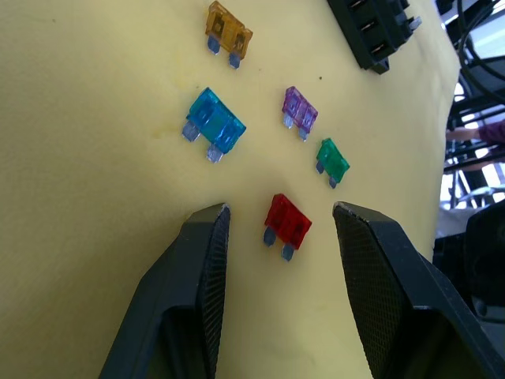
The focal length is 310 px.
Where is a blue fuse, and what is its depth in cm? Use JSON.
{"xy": [209, 118], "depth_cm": 10.2}
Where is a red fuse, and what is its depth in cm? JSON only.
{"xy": [286, 223], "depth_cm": 11.4}
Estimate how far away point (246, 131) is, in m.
0.117
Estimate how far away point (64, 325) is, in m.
0.067
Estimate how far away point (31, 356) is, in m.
0.062
